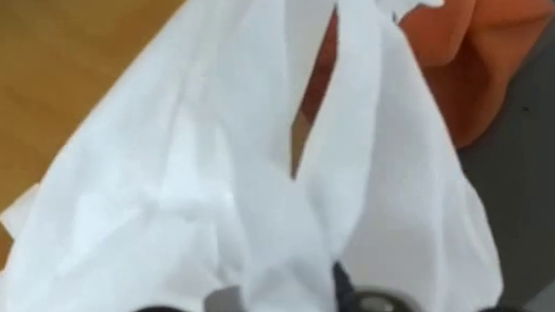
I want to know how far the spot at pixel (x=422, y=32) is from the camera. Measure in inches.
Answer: approximately 20.4 inches
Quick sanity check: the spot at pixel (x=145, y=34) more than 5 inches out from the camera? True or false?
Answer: true
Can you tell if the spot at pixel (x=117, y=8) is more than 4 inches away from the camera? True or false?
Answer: true
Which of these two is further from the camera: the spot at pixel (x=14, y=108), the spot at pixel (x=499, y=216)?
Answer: the spot at pixel (x=499, y=216)
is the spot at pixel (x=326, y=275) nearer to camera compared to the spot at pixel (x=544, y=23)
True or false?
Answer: true
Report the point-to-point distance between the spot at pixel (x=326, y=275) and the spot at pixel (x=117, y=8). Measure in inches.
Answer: approximately 4.3 inches
